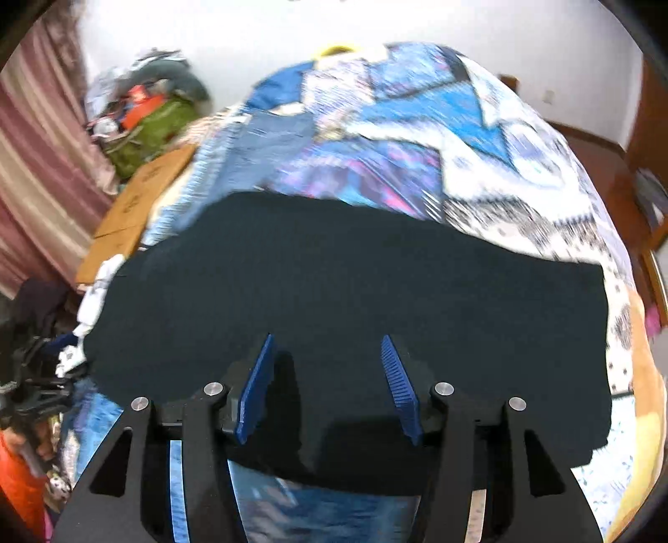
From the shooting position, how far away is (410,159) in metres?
0.259

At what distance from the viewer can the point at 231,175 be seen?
45.4cm

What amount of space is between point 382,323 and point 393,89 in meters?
0.561

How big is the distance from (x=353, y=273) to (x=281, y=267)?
5.1 centimetres

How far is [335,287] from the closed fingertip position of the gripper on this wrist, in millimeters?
45

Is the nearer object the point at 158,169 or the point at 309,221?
the point at 309,221

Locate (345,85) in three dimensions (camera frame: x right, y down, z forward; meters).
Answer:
(0.047, -0.467, 0.500)

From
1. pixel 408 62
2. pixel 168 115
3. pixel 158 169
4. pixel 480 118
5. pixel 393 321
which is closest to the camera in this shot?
pixel 393 321

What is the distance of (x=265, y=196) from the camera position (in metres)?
0.233

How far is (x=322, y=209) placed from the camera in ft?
0.668

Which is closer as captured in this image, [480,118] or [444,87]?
[480,118]

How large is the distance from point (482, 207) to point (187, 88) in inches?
68.85

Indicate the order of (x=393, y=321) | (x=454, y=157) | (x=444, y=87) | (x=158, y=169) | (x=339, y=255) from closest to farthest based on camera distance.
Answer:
(x=393, y=321) < (x=339, y=255) < (x=454, y=157) < (x=444, y=87) < (x=158, y=169)

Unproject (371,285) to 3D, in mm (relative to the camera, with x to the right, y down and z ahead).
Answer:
(28, 5, 160)

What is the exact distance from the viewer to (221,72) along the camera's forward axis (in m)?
1.127

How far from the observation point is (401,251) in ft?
0.564

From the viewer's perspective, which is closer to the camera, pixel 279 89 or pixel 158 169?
pixel 279 89

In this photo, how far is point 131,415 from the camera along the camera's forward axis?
2.11 inches

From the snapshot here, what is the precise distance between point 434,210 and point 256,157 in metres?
0.369

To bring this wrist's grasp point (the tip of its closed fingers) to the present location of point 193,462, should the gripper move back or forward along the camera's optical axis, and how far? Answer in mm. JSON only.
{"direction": "back", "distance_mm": 86}

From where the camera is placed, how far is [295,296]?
16.4 centimetres

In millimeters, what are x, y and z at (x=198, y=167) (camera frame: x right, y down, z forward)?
(-296, -256, 510)

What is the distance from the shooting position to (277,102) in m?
0.537

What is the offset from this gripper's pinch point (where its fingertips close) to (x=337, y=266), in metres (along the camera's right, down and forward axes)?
(0.006, -0.044, 0.041)

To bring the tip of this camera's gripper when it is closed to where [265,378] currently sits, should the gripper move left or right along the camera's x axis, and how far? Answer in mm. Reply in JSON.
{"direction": "left", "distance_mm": 24}

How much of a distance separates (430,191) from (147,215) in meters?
0.645

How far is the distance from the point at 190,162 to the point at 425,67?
712 mm
